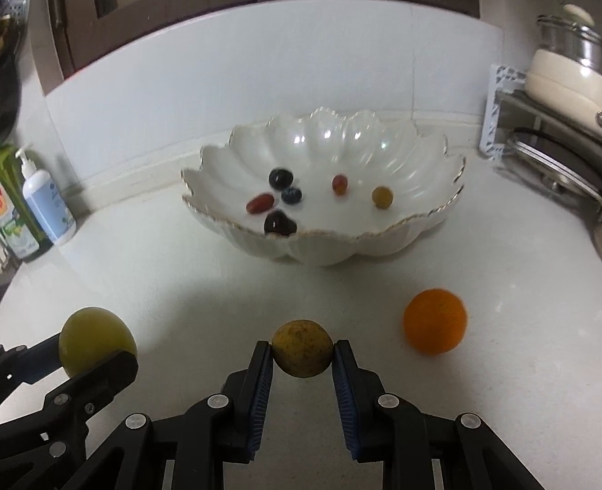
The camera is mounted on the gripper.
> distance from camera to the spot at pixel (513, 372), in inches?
5.6 inches.
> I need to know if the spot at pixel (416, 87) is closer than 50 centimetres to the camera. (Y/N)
Y
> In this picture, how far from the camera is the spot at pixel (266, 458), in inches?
5.0 inches, roughly.
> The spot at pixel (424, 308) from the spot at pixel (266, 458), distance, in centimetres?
Just about 13.5 centimetres.
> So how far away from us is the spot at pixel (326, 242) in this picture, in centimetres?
Roughly 17.2 centimetres from the viewpoint.
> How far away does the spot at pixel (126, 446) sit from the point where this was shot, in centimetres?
Somewhere near 4.8 centimetres.
